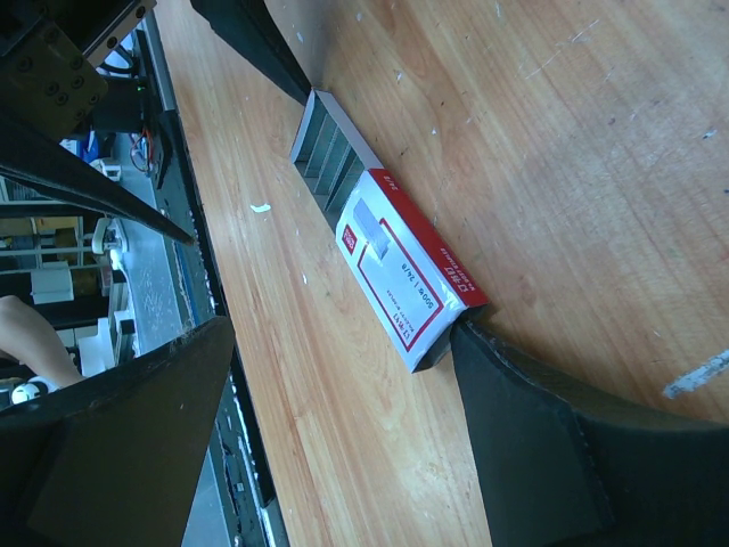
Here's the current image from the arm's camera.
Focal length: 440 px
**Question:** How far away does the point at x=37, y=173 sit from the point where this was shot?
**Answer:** around 15.5 cm

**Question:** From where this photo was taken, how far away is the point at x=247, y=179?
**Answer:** around 30.2 cm

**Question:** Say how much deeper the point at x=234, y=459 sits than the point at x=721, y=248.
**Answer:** around 30.2 cm

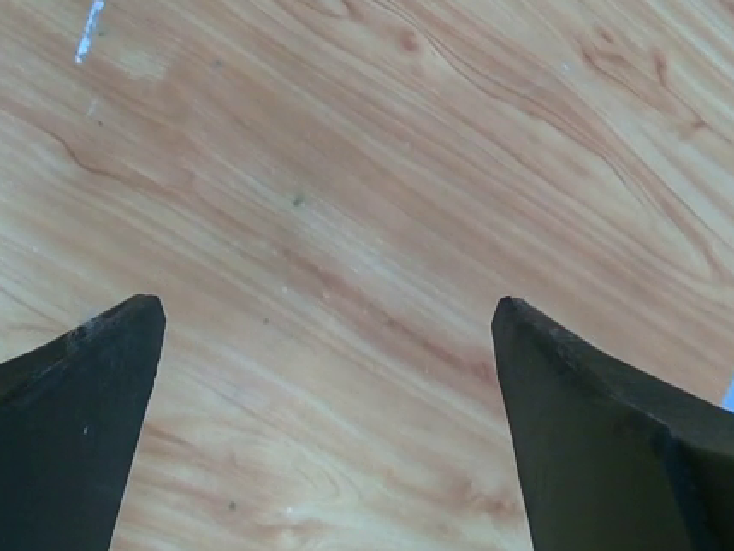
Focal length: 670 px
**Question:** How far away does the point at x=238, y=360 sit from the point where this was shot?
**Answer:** around 28.9 cm

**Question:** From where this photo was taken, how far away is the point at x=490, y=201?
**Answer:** around 31.9 cm

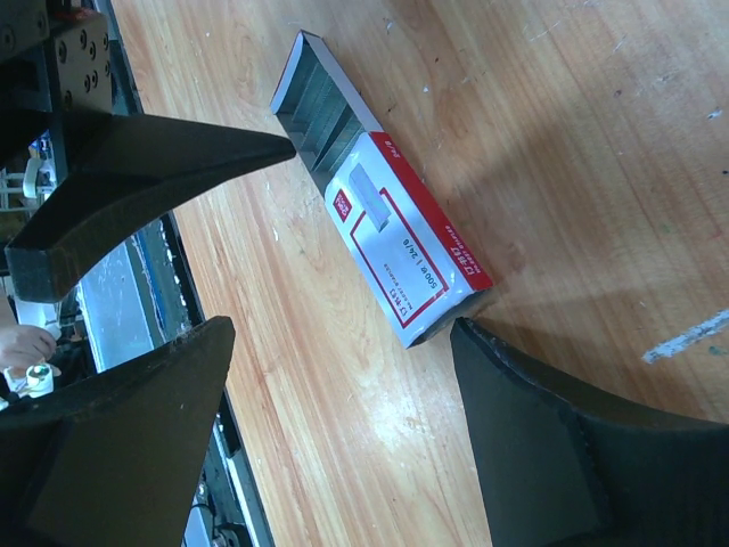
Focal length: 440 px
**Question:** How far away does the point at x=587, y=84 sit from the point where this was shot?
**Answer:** around 11.0 cm

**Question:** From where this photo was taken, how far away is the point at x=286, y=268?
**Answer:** around 23.5 cm

